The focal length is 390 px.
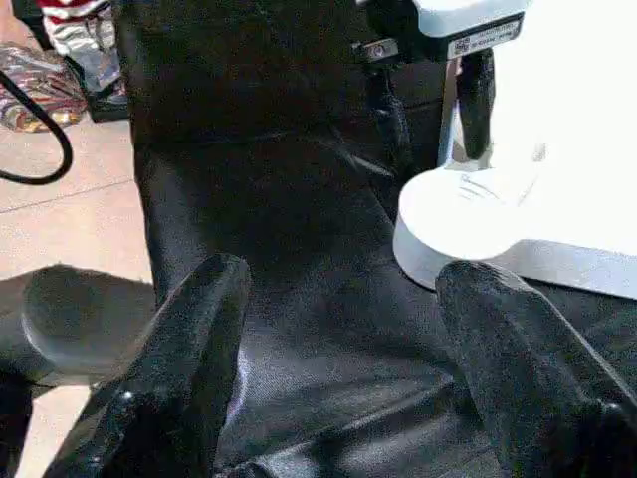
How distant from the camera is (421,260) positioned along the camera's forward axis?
20.2cm

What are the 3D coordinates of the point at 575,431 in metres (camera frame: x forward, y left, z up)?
(0.062, -0.040, -0.030)

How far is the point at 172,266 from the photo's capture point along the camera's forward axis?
216 millimetres

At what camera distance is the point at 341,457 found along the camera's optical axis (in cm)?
16.2

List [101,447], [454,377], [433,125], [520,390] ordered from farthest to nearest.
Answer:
[433,125]
[454,377]
[520,390]
[101,447]

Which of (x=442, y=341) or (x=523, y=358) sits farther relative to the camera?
(x=442, y=341)

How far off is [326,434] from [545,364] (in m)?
0.121

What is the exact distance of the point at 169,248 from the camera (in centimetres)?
22.2

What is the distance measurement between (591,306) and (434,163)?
0.126 meters

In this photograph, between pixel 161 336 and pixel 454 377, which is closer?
pixel 161 336

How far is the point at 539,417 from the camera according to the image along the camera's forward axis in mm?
67

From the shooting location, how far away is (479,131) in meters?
0.226

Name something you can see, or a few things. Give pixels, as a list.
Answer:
- empty socket (469, 214)

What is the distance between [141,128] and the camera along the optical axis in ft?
0.931

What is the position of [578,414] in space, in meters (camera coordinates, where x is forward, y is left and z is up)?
(0.062, -0.041, -0.027)

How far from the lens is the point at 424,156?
27.3 centimetres

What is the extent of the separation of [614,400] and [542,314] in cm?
1.9
